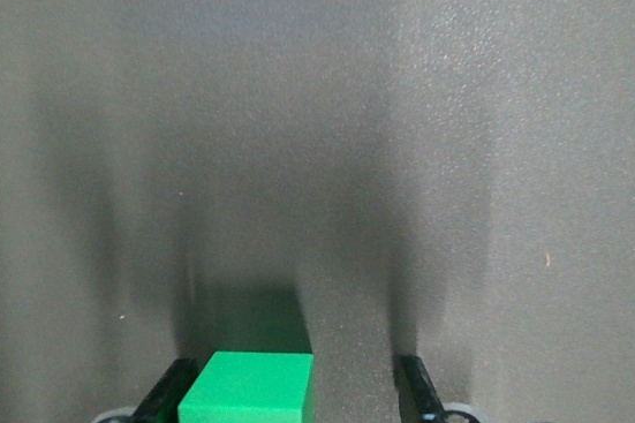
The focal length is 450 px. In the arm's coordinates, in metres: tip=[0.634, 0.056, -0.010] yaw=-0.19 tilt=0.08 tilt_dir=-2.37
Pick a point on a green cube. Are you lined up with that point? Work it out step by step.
Green cube: pixel (246, 412)
Going straight down, the gripper lands at: (299, 395)
Offset right in the image ≈ -0.009 m
Offset up in the image ≈ 0.018 m, after correcting for the viewing angle (in raw pixels, the point is below the landing spot)
Image right, in the arm's axes = (cos(yaw), sin(yaw)) = (cos(-0.19), sin(-0.19)) = (0.982, -0.189)
Image up, in the arm's axes = (-sin(yaw), cos(yaw)) = (0.189, 0.982)
Move = offset right * image right + offset up * image up = -0.009 * (0.982, -0.189) + 0.018 * (0.189, 0.982) = (-0.005, 0.019) m
Target = tip + move = (0.634, 0.056) + (-0.005, 0.019) = (0.629, 0.075) m
Distance to move = sqrt((-0.005)^2 + 0.019^2) = 0.01965 m
Lined up (within 0.02 m)? 0.01965 < 0.02, so yes
